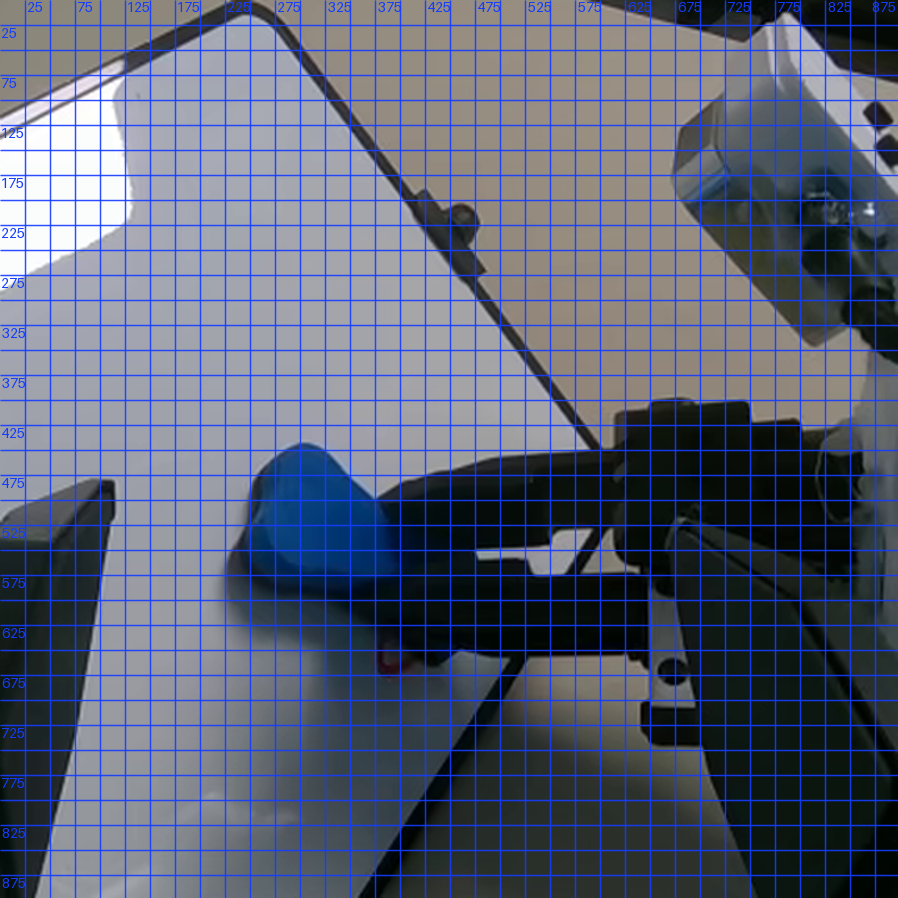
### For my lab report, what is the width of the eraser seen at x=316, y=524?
0.044 metres

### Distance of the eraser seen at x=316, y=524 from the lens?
0.285 metres

